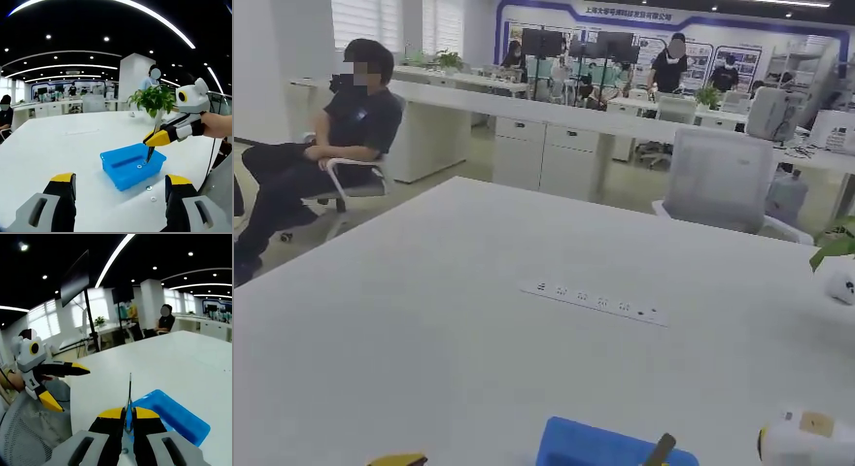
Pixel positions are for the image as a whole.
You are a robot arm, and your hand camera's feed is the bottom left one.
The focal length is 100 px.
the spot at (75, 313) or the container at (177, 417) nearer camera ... the container at (177, 417)
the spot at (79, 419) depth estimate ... 0.7 ft
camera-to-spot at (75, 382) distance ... 1.4 ft
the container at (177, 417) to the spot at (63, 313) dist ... 14.4 ft
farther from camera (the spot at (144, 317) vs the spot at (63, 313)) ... the spot at (144, 317)
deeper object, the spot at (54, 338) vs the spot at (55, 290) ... the spot at (54, 338)
